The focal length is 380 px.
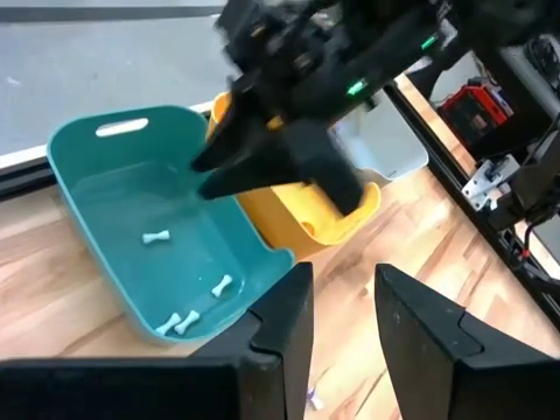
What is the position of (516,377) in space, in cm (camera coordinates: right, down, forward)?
(2.8, 2.0, 4.3)

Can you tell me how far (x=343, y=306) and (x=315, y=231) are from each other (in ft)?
0.323

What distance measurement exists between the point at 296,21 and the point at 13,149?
1.312 metres

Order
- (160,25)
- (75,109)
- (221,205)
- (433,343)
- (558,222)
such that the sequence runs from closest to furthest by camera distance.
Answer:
1. (433,343)
2. (221,205)
3. (558,222)
4. (75,109)
5. (160,25)

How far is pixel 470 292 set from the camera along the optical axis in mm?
581

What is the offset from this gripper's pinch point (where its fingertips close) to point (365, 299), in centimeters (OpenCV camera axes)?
(9.0, 9.4, 36.6)

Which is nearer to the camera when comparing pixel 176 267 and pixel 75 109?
pixel 176 267

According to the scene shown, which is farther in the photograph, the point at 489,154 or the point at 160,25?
the point at 160,25

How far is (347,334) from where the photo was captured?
1.426 ft

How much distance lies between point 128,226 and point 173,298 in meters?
0.081

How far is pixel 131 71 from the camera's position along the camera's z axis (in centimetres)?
160.0

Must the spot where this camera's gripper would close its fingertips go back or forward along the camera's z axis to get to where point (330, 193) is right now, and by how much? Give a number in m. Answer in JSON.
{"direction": "forward", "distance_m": 0.111}

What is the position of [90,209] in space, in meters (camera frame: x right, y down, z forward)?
(-0.174, 0.000, 0.363)

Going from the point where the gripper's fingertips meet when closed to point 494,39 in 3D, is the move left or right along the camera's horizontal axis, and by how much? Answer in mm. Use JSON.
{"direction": "right", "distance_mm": 119}

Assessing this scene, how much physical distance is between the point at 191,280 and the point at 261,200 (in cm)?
10.6

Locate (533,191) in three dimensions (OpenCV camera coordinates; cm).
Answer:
(40.9, -2.9, 57.4)

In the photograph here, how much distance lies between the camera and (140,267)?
0.359m

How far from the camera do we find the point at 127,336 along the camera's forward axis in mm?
329

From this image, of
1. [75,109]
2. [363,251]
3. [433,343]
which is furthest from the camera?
[75,109]

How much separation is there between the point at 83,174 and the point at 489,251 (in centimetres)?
64.9

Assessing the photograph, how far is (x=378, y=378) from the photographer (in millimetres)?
425

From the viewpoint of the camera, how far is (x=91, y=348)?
314 millimetres

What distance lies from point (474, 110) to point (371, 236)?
94.43 inches

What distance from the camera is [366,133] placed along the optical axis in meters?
0.621

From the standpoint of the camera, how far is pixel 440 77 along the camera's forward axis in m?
2.769

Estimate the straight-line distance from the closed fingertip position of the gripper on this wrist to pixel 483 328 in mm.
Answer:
47
